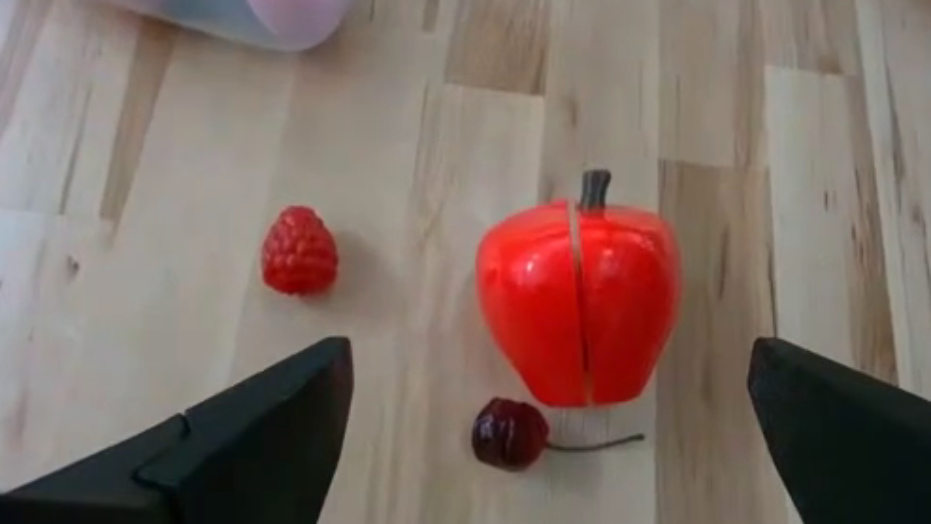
How wide does the small red berry at x=300, y=249 measure, in centimetres? 2.2
depth from camera for the red apple-like toy at x=575, y=304
Answer in centimetres. 15.6
How wide is the red apple-like toy at x=575, y=304, for grasping purposes, in centimetres? 5.6
Roughly how far is the dark cherry at x=509, y=432 from the small red berry at x=300, y=249 in the actual scene, in centimetres? 8.1
How much distance separates the camera from the dark cherry at x=509, y=432, in centimetres? 17.3
